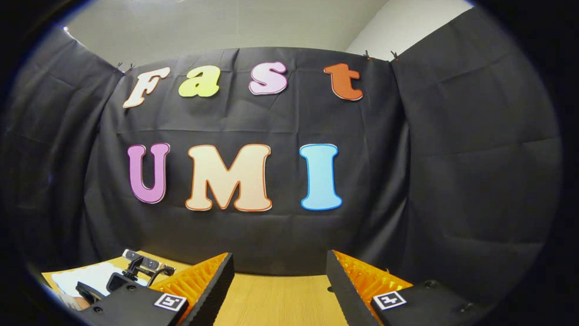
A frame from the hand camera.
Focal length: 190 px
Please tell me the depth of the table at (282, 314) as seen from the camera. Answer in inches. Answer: 16.4 inches
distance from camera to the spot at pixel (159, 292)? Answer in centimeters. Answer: 6.1 centimeters
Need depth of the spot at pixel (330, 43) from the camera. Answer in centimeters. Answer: 218.0 centimeters
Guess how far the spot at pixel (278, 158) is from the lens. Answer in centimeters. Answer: 82.5 centimeters
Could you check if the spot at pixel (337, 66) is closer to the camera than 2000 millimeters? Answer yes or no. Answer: Yes
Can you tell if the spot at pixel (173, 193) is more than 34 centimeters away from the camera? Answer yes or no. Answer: Yes
